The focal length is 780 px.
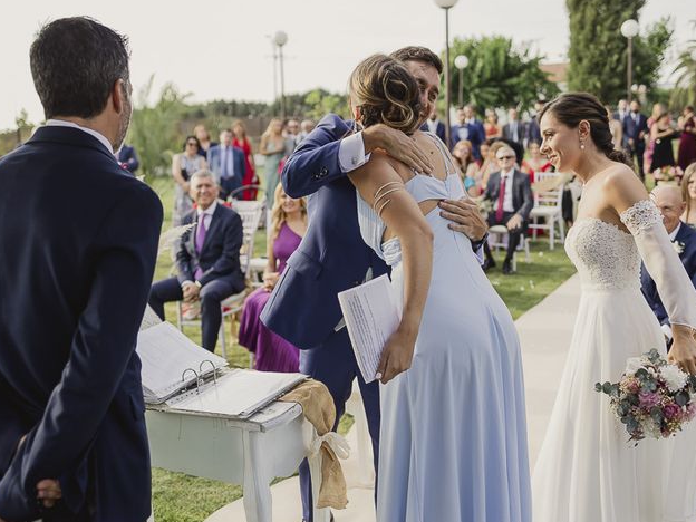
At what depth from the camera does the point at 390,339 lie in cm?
248

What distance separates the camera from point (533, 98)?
182 feet

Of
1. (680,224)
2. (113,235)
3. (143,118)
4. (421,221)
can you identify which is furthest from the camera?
(143,118)

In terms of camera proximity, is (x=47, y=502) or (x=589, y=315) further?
(x=589, y=315)

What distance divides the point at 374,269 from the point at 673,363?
130 centimetres

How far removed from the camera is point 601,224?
3.28m

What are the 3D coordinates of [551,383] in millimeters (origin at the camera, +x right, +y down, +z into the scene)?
(1568, 941, 6005)

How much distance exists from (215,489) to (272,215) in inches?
102

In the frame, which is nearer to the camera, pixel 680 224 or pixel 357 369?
pixel 357 369

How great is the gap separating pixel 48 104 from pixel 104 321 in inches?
21.4

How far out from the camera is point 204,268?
22.7 ft

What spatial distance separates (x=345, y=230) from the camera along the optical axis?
2.96 meters

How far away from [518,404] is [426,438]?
416 millimetres

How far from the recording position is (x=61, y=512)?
1887 mm

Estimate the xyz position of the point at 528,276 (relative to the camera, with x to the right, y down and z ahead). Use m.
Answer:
(2.48, 0.21, 10.74)

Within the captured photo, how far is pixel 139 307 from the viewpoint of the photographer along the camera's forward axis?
179 cm

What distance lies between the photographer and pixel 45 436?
1.76m

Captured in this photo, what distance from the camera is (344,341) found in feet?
10.6

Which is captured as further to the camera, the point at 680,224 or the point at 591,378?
the point at 680,224

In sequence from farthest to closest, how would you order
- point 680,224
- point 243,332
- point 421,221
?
1. point 243,332
2. point 680,224
3. point 421,221

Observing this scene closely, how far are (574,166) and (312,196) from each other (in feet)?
3.88

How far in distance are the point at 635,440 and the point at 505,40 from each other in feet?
183

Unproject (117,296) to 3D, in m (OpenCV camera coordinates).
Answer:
(-0.51, 0.08, 1.74)
